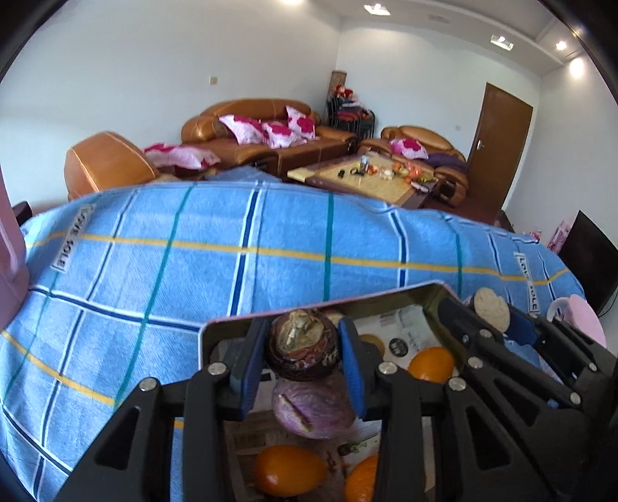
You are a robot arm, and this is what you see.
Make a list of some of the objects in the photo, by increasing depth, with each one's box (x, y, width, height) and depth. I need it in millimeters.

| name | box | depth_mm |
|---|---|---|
| pink and white pillow | [144, 143, 77, 28] | 986 |
| wooden coffee table | [287, 153, 149, 56] | 1406 |
| brown leather sofa | [182, 98, 174, 81] | 1771 |
| pink and white pillow | [219, 115, 49, 29] | 1789 |
| pink and white pillow | [261, 121, 46, 28] | 2050 |
| brown leather sofa | [358, 126, 111, 81] | 2377 |
| pink and white pillow | [286, 105, 30, 35] | 2466 |
| pink and white pillow | [390, 138, 38, 22] | 2625 |

